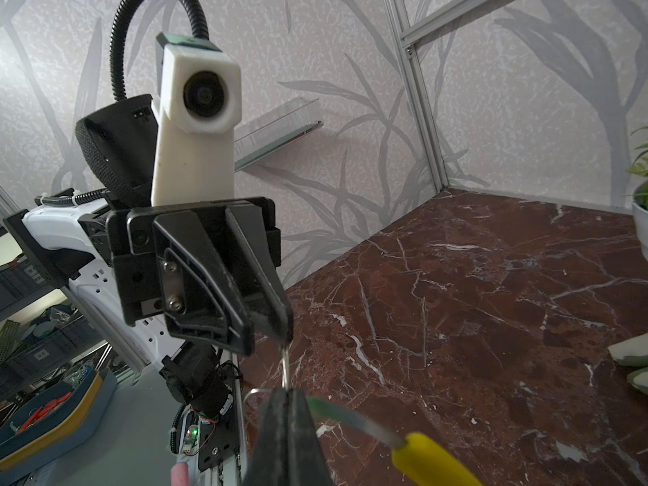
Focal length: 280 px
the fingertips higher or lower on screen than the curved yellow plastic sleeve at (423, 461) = Higher
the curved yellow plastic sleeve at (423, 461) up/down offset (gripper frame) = Down by 1.0 cm
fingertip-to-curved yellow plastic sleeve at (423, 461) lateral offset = Right by 4.5 cm
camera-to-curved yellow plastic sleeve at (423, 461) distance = 8.7 cm
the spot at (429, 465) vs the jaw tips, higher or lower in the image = Lower
